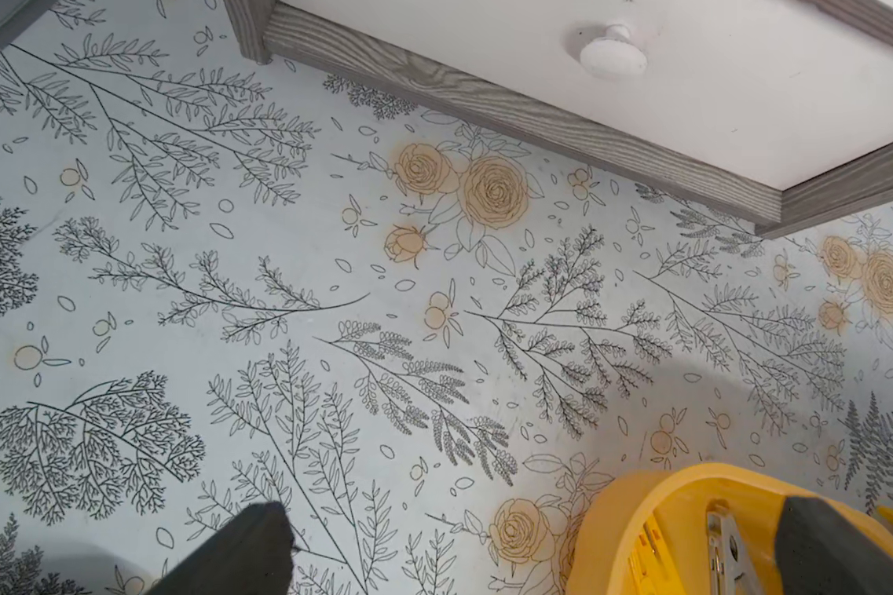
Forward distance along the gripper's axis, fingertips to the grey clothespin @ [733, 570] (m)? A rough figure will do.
0.10 m

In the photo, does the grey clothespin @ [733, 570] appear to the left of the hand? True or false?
false

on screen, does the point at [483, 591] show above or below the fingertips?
below

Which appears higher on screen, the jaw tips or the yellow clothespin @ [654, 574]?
the jaw tips

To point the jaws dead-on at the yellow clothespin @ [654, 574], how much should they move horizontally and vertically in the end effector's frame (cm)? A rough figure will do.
6 cm right, 17 cm down

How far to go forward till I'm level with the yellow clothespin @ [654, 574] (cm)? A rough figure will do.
10 cm

